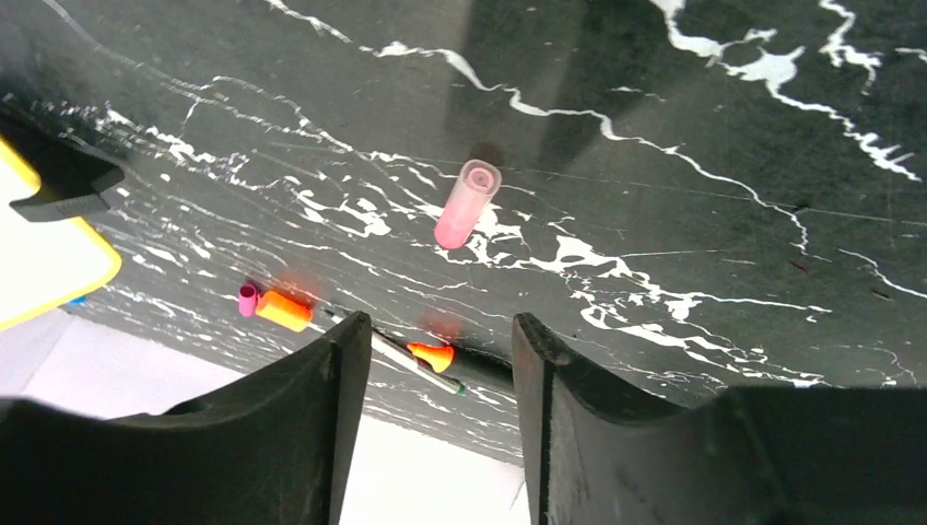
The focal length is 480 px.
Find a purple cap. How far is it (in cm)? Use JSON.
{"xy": [249, 295], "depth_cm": 31.9}
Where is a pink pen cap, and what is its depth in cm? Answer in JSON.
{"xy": [478, 185], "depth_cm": 14.3}
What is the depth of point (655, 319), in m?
0.201
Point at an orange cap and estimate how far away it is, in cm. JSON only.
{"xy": [281, 311], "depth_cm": 31.1}
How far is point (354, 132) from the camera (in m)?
0.151
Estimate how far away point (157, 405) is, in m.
0.673
